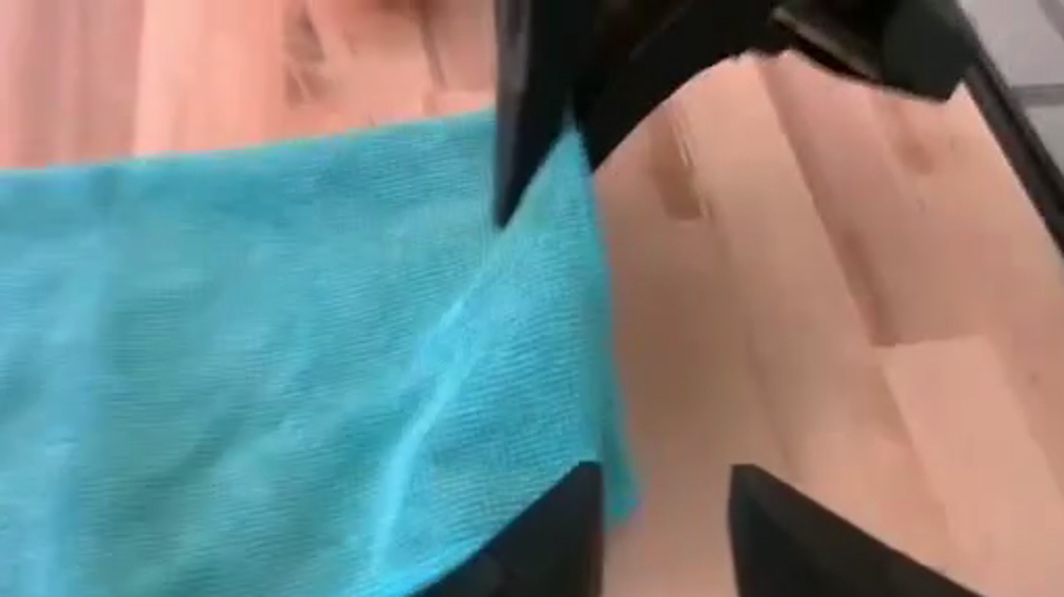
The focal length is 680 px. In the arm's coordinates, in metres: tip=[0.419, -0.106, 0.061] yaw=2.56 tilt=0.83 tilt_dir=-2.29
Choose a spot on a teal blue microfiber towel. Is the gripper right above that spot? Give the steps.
Teal blue microfiber towel: pixel (282, 381)
Going straight down, the gripper lands at: (617, 580)
Offset right in the picture ~ -0.091 m
Offset up in the picture ~ 0.049 m
Picture right, in the arm's axes = (cos(yaw), sin(yaw)) = (cos(2.56), sin(2.56)) = (-0.836, 0.549)
Picture up, in the arm's axes = (-sin(yaw), cos(yaw)) = (-0.549, -0.836)
Move = offset right * picture right + offset up * picture up = -0.091 * (-0.836, 0.549) + 0.049 * (-0.549, -0.836) = (0.049, -0.091) m
Target = tip + move = (0.419, -0.106) + (0.049, -0.091) = (0.468, -0.197) m
Length of the move = sqrt(0.049**2 + (-0.091)**2) = 0.103 m
Lined up (within 0.02 m)? 0.103 >= 0.02, so no
